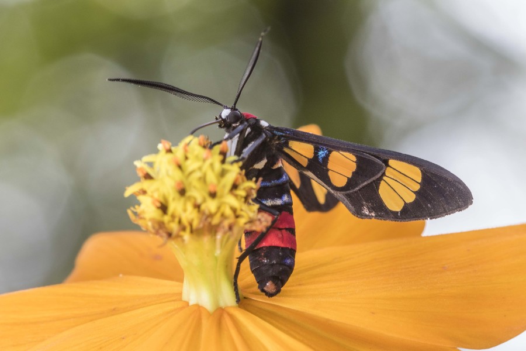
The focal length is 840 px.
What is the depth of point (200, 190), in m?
0.079
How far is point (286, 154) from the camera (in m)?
0.084
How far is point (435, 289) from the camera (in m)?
0.083
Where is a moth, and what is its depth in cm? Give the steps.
Location: (318, 179)
Edge pixels: (111, 80), (467, 206)
Size in the image = √((467 - 111)² + (206 - 80)²) = 378 px
True size ≈ 3.7 cm
Distance = focal length · true size / size in the image = 840 · 3.7 / 378 = 8.2 cm
